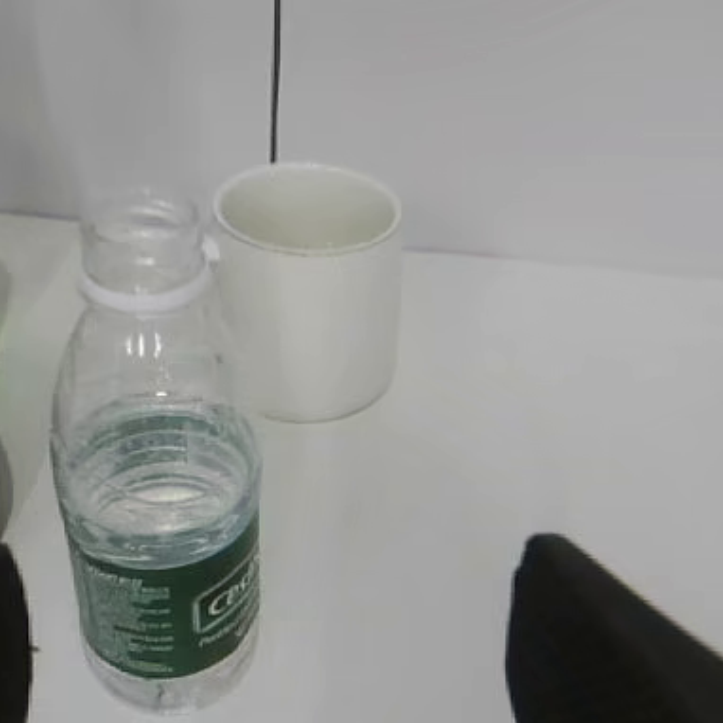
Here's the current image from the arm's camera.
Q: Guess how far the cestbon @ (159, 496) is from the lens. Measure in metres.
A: 0.233 m
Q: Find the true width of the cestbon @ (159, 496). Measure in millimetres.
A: 52 mm
